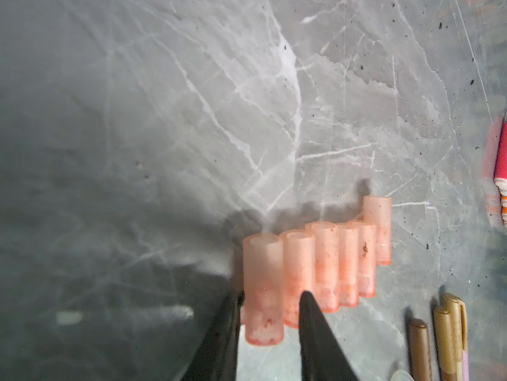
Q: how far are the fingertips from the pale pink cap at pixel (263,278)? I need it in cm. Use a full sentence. The gap between the jaw tips and the pale pink cap at pixel (263,278) is about 1.2 centimetres.
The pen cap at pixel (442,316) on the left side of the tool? no
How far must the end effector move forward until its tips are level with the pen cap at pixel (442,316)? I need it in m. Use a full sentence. Along where the gripper points, the separation between its tips and the pen cap at pixel (442,316) is 0.067 metres.
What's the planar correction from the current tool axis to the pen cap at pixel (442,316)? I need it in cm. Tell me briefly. Shift 13.9 centimetres right and 10.9 centimetres down.
